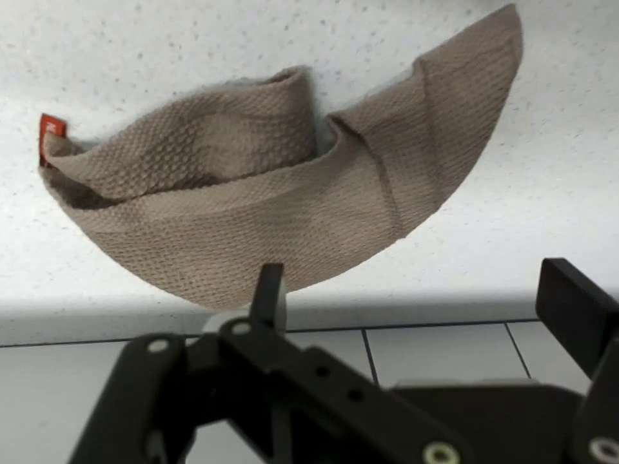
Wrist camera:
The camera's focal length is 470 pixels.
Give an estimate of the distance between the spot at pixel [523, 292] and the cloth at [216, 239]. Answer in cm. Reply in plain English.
Measured point to point, the spot at pixel [523, 292] and the cloth at [216, 239] are 34 cm apart.

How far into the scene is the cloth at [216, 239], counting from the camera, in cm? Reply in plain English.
Along the camera's viewing axis, the cloth at [216, 239] is 33 cm out.

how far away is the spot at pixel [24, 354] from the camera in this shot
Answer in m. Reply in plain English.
Measured from the camera, the spot at pixel [24, 354] is 0.43 m away.

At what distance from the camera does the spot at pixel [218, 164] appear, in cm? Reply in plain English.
The depth of the spot at pixel [218, 164] is 29 cm.

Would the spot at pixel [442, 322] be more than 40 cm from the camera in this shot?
Yes

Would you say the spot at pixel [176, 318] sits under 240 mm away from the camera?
No

